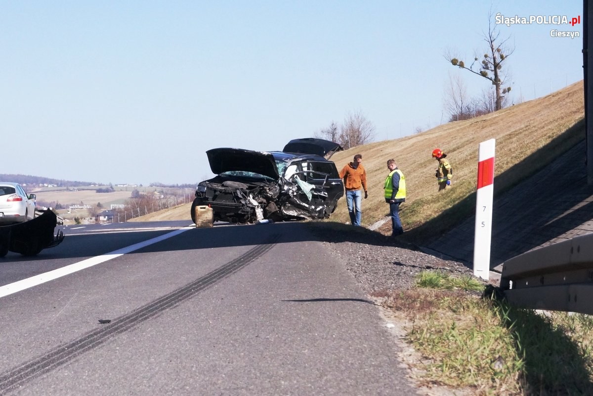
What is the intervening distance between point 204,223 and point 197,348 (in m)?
13.2

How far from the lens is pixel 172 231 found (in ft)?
56.1

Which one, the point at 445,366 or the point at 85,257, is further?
the point at 85,257

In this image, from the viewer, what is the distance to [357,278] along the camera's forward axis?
7.50 m

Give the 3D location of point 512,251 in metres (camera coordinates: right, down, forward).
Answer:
(3.30, 0.82, 9.90)

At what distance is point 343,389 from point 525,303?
183 centimetres

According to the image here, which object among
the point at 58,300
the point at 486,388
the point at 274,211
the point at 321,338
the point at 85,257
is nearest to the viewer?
the point at 486,388

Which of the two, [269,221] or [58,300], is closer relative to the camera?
[58,300]

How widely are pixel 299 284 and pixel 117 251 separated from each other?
5.44 m

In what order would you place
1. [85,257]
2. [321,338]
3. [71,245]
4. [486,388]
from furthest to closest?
[71,245] → [85,257] → [321,338] → [486,388]

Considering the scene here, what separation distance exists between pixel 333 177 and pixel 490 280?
481 inches

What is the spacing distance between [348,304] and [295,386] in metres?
2.24

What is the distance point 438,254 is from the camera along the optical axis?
12062 millimetres

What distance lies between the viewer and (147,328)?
200 inches

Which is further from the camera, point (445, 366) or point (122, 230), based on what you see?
point (122, 230)

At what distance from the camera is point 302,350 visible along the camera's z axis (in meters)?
4.39

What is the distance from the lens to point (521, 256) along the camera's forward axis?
4766mm

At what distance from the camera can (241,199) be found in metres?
17.4

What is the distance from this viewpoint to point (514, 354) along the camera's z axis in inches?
159

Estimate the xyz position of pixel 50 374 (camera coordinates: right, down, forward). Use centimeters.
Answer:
(-151, 108, 398)

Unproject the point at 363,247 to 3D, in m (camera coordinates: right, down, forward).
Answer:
(1.14, 0.84, 10.93)

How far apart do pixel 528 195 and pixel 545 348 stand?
8889mm

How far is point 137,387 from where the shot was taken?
371cm
